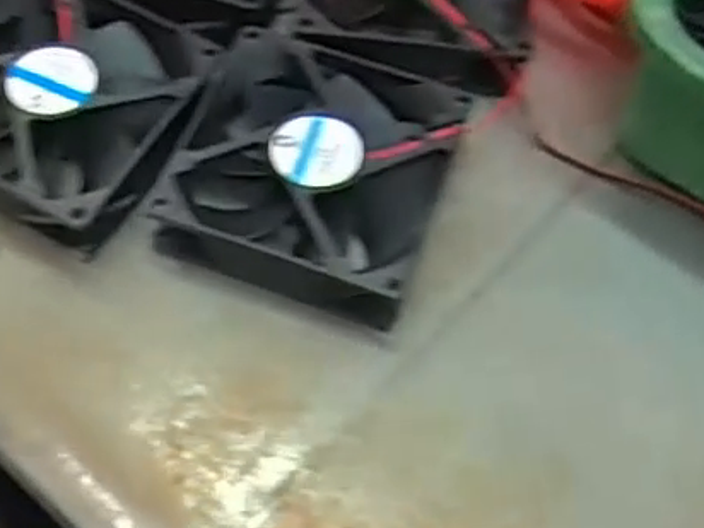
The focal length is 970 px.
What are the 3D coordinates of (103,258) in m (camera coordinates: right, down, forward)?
(-0.088, -0.002, 0.337)

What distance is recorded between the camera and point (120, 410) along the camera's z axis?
30.8 centimetres

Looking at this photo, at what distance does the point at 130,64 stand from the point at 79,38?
0.89 inches

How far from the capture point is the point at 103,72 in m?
0.350

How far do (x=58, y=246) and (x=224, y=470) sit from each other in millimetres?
103

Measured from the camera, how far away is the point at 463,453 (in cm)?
31.5

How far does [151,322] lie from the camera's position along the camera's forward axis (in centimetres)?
32.6

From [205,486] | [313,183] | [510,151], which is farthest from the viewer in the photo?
[510,151]

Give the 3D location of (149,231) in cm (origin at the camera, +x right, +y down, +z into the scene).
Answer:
(-7.3, -1.2, 34.4)

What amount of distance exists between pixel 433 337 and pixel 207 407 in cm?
8.0

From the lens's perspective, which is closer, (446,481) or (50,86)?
(446,481)

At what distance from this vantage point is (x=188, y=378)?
31.7 centimetres

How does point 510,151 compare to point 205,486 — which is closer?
point 205,486

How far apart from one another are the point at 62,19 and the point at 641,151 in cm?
22.7

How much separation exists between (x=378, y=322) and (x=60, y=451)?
11.5 centimetres

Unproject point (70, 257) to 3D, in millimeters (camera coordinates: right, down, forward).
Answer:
(-100, -2, 337)

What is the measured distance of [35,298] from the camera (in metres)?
0.329

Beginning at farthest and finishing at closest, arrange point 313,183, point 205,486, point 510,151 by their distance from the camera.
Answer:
point 510,151 > point 313,183 > point 205,486

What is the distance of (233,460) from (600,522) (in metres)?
0.117

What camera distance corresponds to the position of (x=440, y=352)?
13.02 inches

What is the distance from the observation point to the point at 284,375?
0.322 metres

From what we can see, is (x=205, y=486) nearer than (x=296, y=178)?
Yes

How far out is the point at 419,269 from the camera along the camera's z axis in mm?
348
